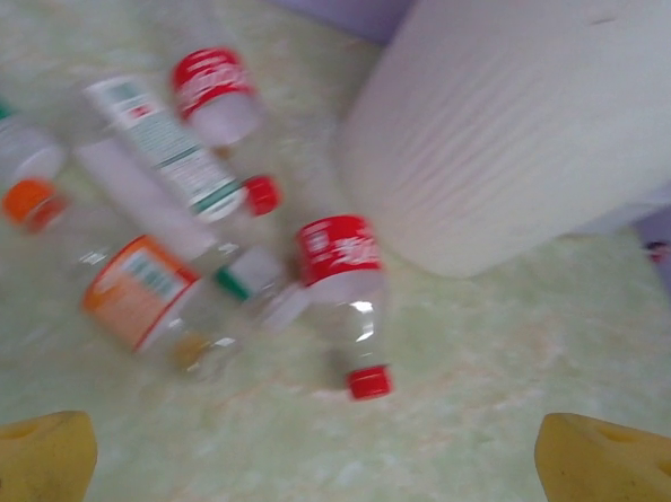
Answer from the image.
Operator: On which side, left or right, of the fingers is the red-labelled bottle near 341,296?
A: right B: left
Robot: A
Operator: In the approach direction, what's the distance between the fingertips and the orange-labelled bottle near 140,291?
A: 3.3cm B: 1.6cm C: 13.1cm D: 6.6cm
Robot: C
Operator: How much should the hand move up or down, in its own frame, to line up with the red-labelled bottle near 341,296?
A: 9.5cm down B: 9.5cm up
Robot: A
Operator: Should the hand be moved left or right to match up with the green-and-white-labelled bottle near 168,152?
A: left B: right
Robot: A
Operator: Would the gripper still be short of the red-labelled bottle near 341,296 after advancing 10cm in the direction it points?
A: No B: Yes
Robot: B
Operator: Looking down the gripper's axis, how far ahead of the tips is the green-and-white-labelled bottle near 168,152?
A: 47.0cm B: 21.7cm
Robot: B
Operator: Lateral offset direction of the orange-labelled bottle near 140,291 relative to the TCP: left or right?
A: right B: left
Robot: B
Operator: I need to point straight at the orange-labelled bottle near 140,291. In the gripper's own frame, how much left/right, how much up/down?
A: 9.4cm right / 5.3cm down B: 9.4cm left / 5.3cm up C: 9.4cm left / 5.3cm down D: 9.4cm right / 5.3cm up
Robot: C
